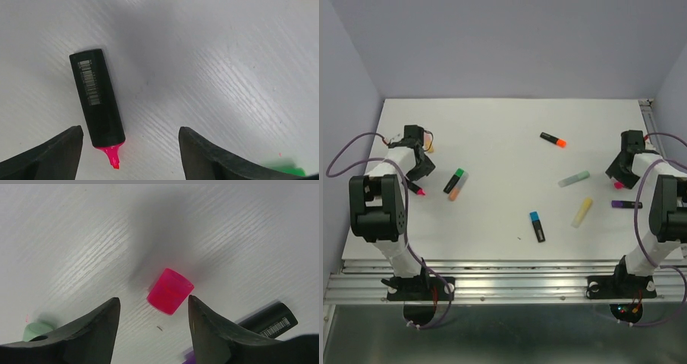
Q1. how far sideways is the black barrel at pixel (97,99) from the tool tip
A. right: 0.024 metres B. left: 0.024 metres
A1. B.

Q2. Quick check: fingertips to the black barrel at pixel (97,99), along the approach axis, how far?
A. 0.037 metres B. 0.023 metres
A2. B.

